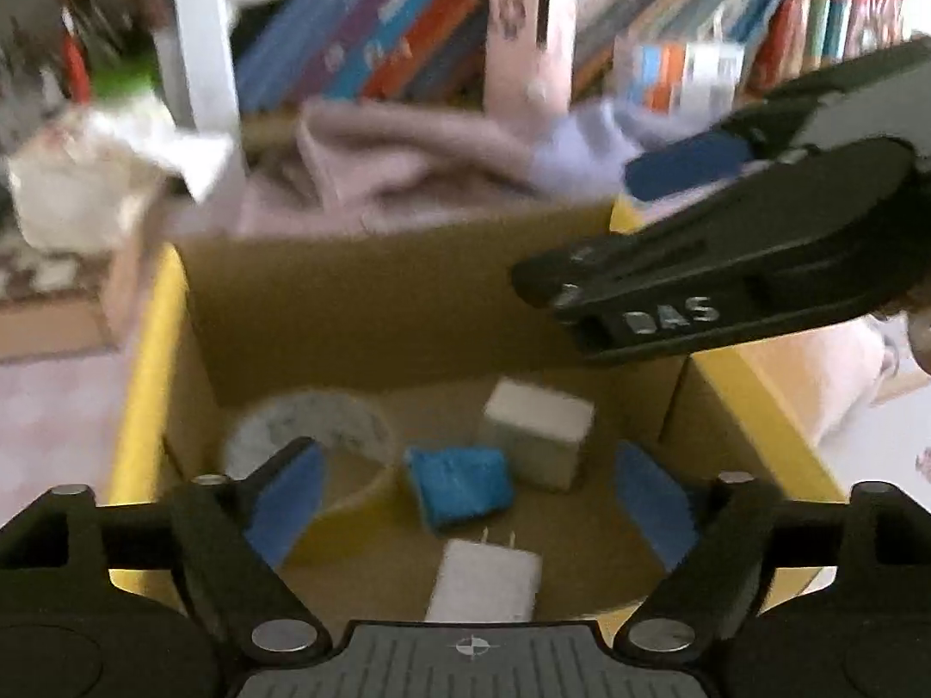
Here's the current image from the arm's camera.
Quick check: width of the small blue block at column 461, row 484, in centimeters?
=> 4.6 centimeters, roughly.
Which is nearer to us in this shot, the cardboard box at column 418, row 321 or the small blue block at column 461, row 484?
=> The small blue block is closer.
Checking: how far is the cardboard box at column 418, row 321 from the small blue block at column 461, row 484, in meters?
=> Looks like 0.095 meters.
